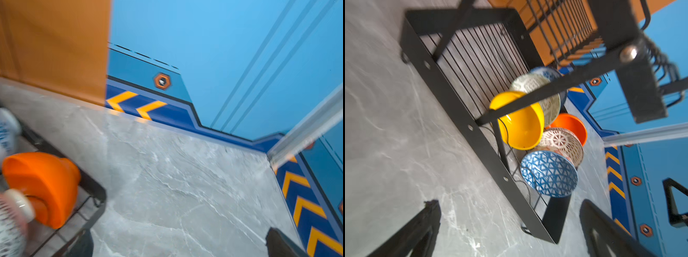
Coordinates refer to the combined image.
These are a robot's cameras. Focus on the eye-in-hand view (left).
the orange bowl at x=43, y=183 left or right of hand:
Left.
measured depth of the orange bowl at x=43, y=183:
222mm.
